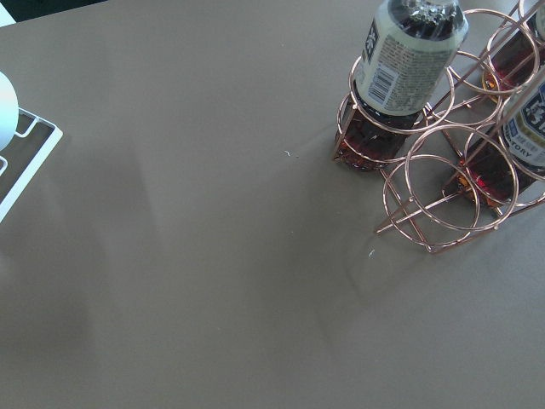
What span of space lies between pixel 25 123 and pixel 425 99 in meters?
0.403

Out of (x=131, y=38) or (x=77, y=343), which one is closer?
(x=77, y=343)

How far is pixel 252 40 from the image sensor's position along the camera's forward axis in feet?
1.545

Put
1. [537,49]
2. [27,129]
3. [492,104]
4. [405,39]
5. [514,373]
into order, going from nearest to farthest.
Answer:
1. [405,39]
2. [537,49]
3. [514,373]
4. [27,129]
5. [492,104]

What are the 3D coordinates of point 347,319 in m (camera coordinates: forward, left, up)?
(0.375, -0.070, -0.106)

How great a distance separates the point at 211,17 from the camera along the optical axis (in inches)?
18.89

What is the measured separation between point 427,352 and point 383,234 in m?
0.116

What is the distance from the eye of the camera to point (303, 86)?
1.486ft

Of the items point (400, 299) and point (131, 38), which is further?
point (131, 38)

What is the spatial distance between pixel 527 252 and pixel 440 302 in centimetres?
10.7

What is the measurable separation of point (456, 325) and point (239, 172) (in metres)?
0.261

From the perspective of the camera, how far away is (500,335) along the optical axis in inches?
14.72

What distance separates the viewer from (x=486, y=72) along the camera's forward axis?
433mm

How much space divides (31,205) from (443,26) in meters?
0.401

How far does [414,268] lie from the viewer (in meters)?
0.391

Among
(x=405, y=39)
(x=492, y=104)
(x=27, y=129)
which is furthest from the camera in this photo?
(x=492, y=104)

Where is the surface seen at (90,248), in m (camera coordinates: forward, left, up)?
(0.390, 0.180, -0.041)

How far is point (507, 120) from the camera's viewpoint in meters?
0.306

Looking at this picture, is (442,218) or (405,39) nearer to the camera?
(405,39)

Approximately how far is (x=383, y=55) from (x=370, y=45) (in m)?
0.019

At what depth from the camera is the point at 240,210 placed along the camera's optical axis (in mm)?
406

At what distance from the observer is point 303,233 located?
1.311 ft

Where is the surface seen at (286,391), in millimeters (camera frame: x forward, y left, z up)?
(355, -12, -165)
